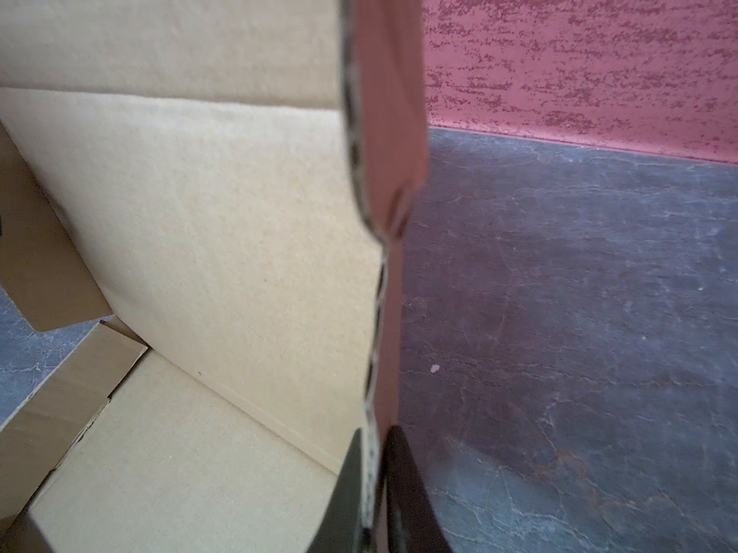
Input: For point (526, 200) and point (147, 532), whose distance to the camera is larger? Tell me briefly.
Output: In this photo, of point (526, 200) and point (147, 532), the more distant one is point (526, 200).
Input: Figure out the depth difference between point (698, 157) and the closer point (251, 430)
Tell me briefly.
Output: The distance from the camera to point (698, 157) exceeds that to point (251, 430) by 58 millimeters.
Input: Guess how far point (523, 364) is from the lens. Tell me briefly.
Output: Seen from the camera, point (523, 364) lies at a depth of 232 millimeters.
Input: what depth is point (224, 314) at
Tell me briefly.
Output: The depth of point (224, 314) is 140 millimeters.
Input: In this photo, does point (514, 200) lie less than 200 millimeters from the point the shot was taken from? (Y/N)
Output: N.
